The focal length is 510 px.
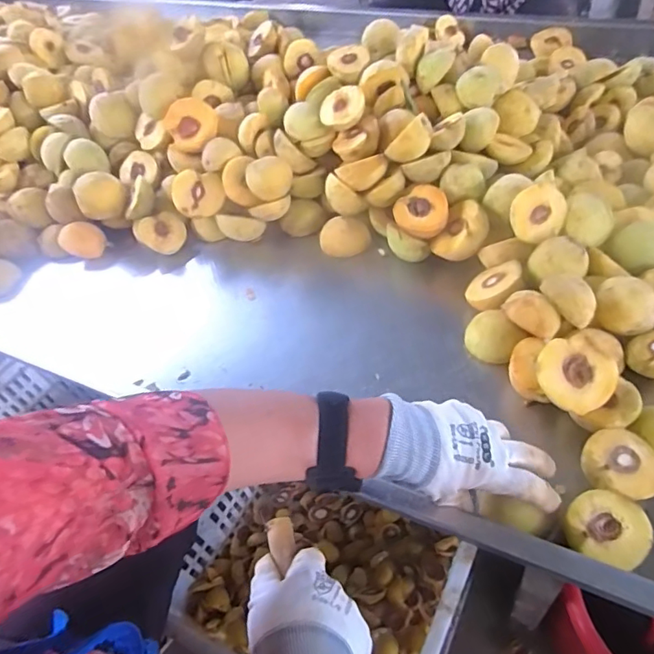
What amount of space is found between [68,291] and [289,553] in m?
0.561

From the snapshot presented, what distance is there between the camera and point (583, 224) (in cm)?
60.3

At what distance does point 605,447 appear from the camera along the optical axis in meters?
0.435

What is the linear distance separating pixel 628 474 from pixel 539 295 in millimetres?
206

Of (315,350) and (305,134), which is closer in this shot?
(315,350)

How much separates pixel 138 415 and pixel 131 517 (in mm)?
63

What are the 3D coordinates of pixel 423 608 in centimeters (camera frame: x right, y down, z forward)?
(12.4, 35.9, 61.3)

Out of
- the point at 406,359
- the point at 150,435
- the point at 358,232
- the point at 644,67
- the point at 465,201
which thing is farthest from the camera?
the point at 644,67

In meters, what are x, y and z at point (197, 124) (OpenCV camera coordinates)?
(-0.187, -0.293, 0.795)

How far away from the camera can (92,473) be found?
0.286 metres

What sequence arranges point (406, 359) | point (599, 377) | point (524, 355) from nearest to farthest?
1. point (599, 377)
2. point (524, 355)
3. point (406, 359)

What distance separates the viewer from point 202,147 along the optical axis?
80.5 centimetres

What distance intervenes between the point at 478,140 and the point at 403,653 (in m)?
0.670

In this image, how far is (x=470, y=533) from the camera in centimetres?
40.4

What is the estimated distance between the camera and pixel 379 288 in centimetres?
68.8

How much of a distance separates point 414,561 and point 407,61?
0.708 metres

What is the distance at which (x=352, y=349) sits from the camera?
0.616 meters

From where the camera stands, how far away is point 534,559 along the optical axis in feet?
1.240

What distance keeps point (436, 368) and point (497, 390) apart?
72 mm

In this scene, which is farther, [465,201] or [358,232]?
[358,232]

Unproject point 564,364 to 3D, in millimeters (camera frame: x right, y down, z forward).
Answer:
(225, 36, 467)

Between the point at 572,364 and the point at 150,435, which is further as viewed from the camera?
the point at 572,364

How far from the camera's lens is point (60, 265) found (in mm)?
832
